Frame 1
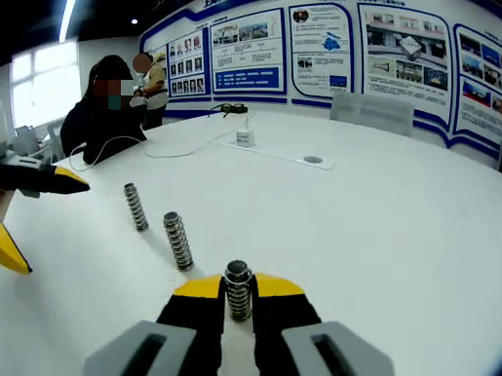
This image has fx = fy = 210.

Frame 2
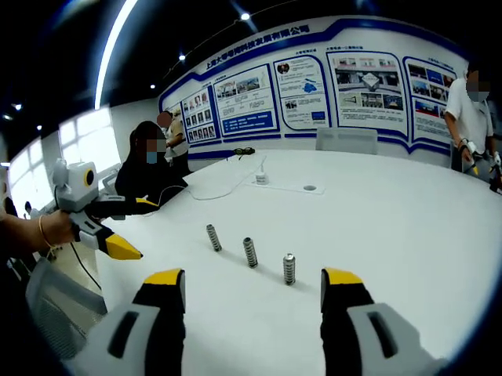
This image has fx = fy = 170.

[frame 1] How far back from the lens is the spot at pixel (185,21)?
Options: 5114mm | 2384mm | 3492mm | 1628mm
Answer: 2384mm
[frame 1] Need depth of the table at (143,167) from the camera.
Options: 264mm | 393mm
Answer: 393mm
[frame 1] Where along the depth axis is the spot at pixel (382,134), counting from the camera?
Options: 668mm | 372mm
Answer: 668mm
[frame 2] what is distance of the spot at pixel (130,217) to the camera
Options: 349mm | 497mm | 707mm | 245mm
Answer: 497mm
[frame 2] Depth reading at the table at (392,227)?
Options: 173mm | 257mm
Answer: 257mm
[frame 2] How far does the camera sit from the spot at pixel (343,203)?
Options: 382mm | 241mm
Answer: 382mm
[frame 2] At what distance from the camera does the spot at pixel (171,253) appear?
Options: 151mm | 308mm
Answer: 308mm
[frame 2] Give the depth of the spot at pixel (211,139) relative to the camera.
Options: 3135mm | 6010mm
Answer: 3135mm
